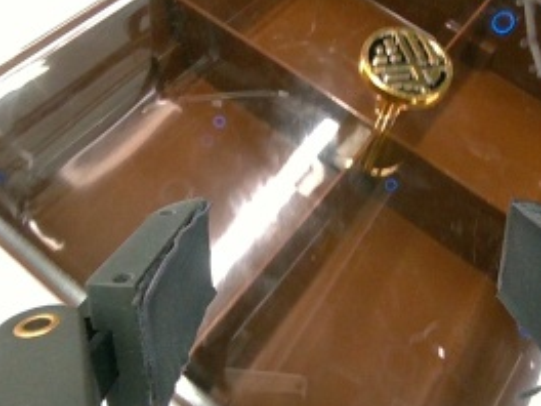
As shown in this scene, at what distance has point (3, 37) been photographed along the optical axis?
0.269m

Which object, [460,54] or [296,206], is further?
[460,54]

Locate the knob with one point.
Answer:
(406, 66)

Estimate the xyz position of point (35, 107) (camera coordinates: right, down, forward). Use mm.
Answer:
(-100, -41, 202)

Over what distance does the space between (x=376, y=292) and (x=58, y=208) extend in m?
0.155

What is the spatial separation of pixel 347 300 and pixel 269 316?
0.036 meters

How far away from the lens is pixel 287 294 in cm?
20.4

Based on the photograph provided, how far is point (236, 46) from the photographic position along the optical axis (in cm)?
21.1

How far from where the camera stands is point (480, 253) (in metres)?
0.198

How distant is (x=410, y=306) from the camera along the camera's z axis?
202 mm

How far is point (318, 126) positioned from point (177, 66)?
0.290 feet

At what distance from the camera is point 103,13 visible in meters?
0.205

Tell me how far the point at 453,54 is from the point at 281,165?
0.389 feet

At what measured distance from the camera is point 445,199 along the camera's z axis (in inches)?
7.38

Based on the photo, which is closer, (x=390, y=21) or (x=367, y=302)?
(x=367, y=302)

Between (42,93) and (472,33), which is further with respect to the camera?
(472,33)

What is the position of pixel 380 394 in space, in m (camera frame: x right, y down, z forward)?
(0.047, 0.082, 0.186)

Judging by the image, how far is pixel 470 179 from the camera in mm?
230
